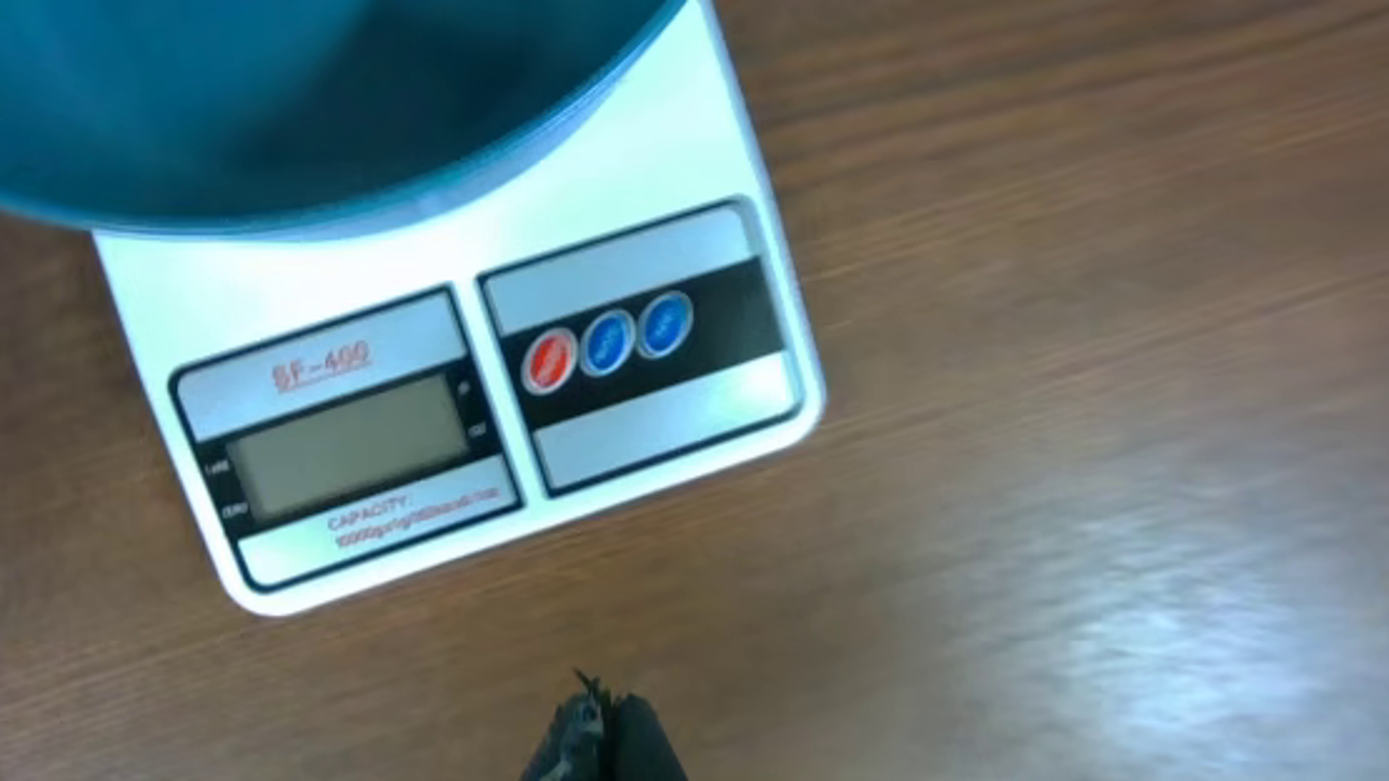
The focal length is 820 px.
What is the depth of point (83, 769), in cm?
20.2
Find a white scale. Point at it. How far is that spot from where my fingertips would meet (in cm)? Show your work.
Where the fingertips would meet: pixel (614, 739), depth ≈ 9.5 cm
White scale: pixel (446, 379), depth ≈ 19.2 cm
Forward = object depth − fingertip depth = 19.2 − 9.5 = 9.7 cm
Right of the fingertips ≈ -4.0 cm
Down from the fingertips ≈ -5.1 cm
Straight-line distance = √(forward² + right² + down²) = √(9.7² + (-4.0)² + (-5.1)²) = 11.7 cm
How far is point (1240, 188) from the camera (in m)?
0.23
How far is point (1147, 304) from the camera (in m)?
0.23
